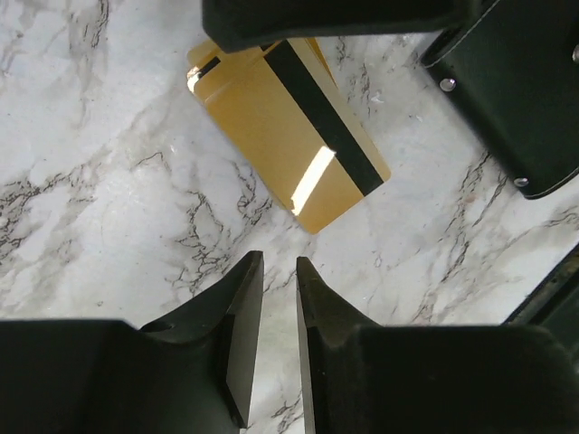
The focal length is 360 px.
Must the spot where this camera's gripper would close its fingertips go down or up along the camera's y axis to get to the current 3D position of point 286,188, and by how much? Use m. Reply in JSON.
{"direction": "up", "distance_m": 0.035}

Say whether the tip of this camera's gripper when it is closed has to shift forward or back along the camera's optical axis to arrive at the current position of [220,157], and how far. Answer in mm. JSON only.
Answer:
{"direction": "forward", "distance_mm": 26}

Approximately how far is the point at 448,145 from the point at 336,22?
0.127 meters

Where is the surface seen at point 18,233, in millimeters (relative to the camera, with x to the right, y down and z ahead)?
(-136, 6, 175)

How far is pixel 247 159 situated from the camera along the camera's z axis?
0.177 meters

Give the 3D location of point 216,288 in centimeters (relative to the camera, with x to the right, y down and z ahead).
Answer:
(-2.2, 2.0, 10.3)

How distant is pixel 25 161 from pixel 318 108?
0.139m

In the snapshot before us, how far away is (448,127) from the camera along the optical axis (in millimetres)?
187

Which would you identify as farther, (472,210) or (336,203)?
(472,210)

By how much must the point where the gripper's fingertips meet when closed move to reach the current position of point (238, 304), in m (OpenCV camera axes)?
(-0.007, 0.003, -0.058)

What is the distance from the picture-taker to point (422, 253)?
8.48 inches

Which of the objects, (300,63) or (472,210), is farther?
(472,210)

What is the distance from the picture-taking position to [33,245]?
7.01 inches

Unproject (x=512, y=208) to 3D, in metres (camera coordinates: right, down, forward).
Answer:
(0.134, -0.008, 0.213)

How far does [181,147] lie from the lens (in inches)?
6.72

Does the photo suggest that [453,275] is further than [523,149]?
Yes

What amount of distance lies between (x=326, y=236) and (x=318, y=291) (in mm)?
101

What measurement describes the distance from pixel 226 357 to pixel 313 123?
12.9 centimetres

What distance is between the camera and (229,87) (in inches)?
6.24

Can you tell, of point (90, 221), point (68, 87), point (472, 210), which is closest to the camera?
point (68, 87)

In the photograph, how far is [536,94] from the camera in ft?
0.557

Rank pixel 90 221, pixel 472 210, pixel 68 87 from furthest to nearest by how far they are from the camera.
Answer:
1. pixel 472 210
2. pixel 90 221
3. pixel 68 87

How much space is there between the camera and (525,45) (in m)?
0.160

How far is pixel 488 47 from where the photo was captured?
0.519ft

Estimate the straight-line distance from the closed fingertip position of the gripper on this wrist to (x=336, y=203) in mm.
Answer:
56

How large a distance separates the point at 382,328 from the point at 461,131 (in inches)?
7.32

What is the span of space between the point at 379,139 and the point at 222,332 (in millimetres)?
143
